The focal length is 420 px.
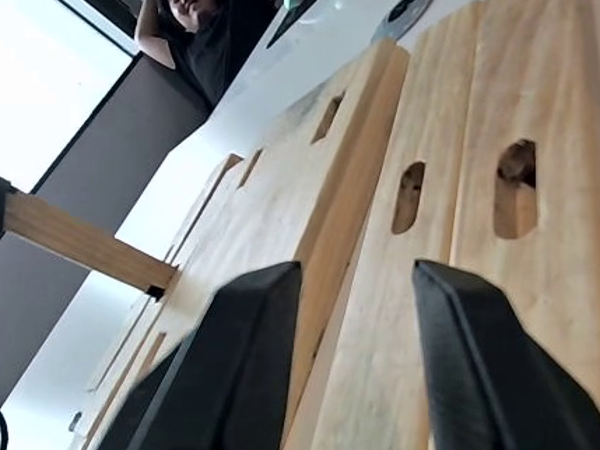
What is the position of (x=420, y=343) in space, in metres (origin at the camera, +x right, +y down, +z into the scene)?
(0.029, 0.029, 0.099)

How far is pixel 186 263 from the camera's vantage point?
28.4 cm

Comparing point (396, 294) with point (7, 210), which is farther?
point (7, 210)

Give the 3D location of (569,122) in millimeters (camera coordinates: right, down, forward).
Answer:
(66, -25, 100)

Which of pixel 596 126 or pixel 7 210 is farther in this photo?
pixel 7 210

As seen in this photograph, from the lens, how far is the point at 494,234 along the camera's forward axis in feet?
0.324

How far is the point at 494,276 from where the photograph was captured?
0.301ft

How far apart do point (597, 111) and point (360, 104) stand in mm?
116

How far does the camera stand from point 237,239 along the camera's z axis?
22.9cm

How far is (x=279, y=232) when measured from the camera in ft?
0.629

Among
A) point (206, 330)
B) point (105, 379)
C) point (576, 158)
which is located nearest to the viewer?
point (206, 330)

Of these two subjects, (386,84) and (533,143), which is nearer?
(533,143)

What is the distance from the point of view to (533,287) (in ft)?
0.272

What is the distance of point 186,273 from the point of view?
27.3 centimetres

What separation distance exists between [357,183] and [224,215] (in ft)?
0.363

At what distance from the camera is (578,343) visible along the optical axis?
2.77 inches

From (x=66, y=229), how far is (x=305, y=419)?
0.646ft

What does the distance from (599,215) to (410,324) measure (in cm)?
4.9

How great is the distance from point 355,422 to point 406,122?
0.112 meters

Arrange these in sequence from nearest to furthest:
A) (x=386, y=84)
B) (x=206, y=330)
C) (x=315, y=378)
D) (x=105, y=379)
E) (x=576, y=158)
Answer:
(x=206, y=330)
(x=576, y=158)
(x=315, y=378)
(x=386, y=84)
(x=105, y=379)

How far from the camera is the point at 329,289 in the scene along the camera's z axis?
16.6 cm

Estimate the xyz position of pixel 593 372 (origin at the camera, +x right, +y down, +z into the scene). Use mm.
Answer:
(51, 25, 67)
